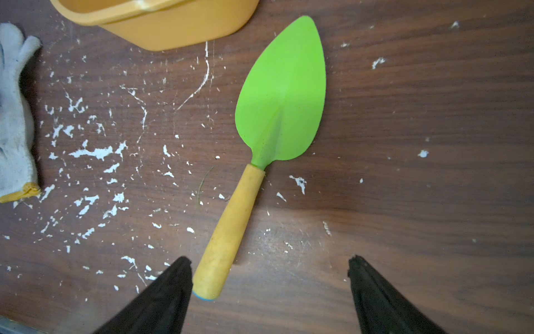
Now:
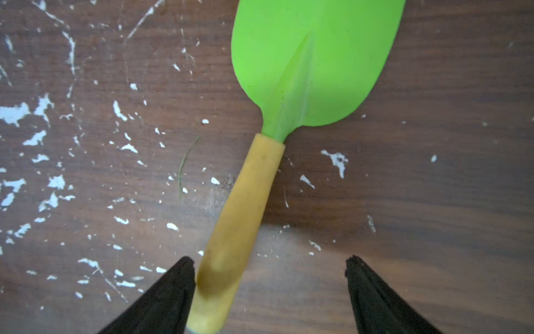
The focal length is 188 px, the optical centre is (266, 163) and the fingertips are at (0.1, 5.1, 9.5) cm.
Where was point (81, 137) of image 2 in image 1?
[140, 167]
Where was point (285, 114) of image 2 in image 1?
[264, 152]
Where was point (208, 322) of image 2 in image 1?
[207, 288]
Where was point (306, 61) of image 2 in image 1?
[278, 122]
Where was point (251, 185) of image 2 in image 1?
[241, 197]
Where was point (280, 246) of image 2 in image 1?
[263, 246]
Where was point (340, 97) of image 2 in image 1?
[297, 142]
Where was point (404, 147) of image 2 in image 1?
[341, 173]
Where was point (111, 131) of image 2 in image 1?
[159, 163]
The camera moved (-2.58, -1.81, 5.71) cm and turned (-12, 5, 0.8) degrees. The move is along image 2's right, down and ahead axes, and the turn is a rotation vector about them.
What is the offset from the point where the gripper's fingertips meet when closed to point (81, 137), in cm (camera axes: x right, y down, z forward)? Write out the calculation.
Match in image 1: (140, 167)
Lens distortion: small
Corrected for the turn = (140, 167) rotated by (12, -5, -0.8) degrees = (112, 128)
Shift in x = 112 - 81 = 31 px
Pixels from centre = 112 - 266 = -154 px
Depth = (focal length * move right - pixels from centre * move ahead) / shift = (188 * (-2.58) - (-154) * 5.71) / 31 = (-485.04 - (-879.34)) / 31 = 394.3 / 31 = 12.7 cm
Right of the camera = (x - centre x) * depth / focal length = (81 - 266) * 12.7 / 188 = -12.5 cm
Down from the camera = (y - centre y) * depth / focal length = (137 - 163) * 12.7 / 188 = -1.8 cm
Offset = (right, down, depth) - fingertips = (-12.5, -1.8, 12.7) - (0.1, 5.1, 9.5) = (-12.6, -6.9, 3.2) cm
Between the fingers? no
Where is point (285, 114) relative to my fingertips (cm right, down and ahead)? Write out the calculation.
Match in image 1: (264, 152)
Lens distortion: small
Corrected for the turn = (264, 152) rotated by (12, -5, -0.8) degrees = (247, 111)
Shift in x = 247 - 285 = -38 px
Pixels from centre = 247 - 266 = -19 px
Depth = (focal length * move right - pixels from centre * move ahead) / shift = (188 * (-2.58) - (-19) * 5.71) / (-38) = (-485.04 - (-108.49)) / (-38) = -376.55 / (-38) = 9.9 cm
Right of the camera: about 1.0 cm
Down from the camera: about -2.4 cm
Offset = (right, down, depth) - fingertips = (1.0, -2.4, 9.9) - (0.1, 5.1, 9.5) = (0.9, -7.5, 0.4) cm
Between the fingers? no
